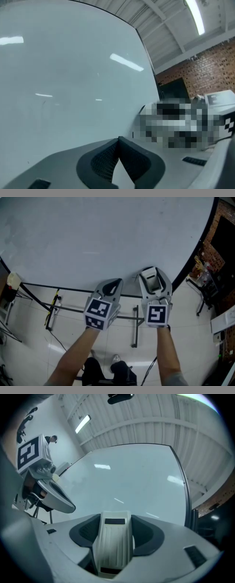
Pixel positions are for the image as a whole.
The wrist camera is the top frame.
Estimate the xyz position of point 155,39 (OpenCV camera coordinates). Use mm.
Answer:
(872, -1291, 1386)

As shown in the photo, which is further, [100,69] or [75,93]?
[100,69]

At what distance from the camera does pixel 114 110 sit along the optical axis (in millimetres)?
158

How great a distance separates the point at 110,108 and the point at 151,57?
2.338 m

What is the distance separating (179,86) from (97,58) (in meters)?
1.429

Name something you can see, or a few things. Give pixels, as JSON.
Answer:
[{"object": "brick wall", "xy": [213, 72]}]

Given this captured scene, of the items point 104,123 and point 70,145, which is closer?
point 70,145

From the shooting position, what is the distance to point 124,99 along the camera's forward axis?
182 millimetres

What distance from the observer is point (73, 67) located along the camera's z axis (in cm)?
13.6

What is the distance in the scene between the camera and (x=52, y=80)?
10.6 centimetres

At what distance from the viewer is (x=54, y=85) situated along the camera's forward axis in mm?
106

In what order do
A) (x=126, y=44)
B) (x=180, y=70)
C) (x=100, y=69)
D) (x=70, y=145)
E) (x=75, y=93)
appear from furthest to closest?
(x=180, y=70), (x=126, y=44), (x=100, y=69), (x=75, y=93), (x=70, y=145)

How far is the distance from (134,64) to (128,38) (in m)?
0.179

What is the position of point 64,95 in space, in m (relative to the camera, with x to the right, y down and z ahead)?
(-0.094, -0.001, 0.111)

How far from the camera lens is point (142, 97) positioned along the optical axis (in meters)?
0.230

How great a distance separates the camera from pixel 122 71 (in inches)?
8.42

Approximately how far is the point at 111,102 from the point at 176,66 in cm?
228.6

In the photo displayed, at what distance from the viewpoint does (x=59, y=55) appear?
124mm
